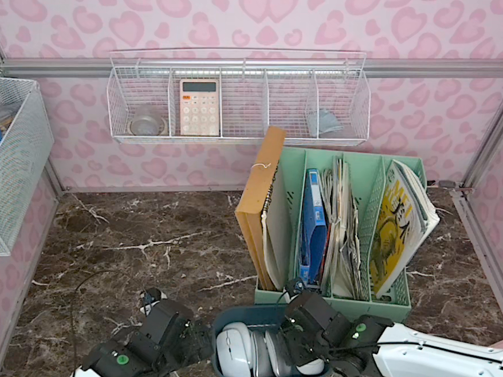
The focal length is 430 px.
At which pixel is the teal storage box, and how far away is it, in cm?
(252, 314), 95.1 cm
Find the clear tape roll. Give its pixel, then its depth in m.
(138, 125), 0.985 m
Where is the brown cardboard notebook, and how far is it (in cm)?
(249, 212), 73.4 cm
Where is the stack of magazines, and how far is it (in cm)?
(343, 209), 89.4 cm
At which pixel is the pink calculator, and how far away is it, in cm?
(199, 106), 95.9 cm
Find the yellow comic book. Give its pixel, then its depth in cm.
(411, 212), 84.4 cm
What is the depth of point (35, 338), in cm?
94.9
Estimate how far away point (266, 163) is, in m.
0.792
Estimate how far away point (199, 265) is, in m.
1.067
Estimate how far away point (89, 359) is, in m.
0.563
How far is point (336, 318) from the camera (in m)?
0.663
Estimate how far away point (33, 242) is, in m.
1.158
